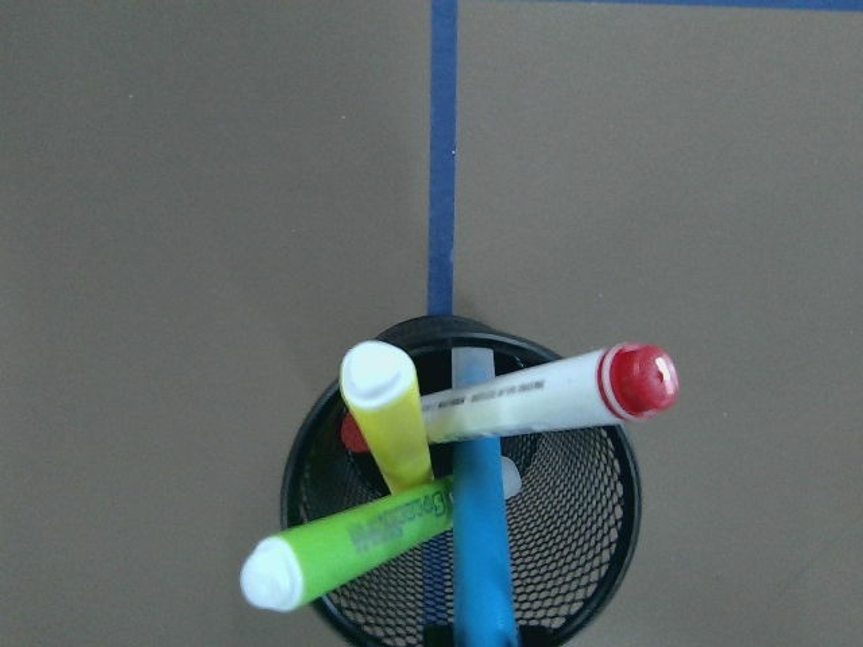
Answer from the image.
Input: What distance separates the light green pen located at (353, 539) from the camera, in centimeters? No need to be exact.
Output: 14
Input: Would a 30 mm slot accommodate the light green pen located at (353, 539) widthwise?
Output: Yes.
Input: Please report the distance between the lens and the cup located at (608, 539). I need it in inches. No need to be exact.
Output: 7
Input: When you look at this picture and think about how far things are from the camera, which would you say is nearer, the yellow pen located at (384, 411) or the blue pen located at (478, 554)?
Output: yellow pen
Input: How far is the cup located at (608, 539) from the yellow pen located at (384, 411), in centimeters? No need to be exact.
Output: 9
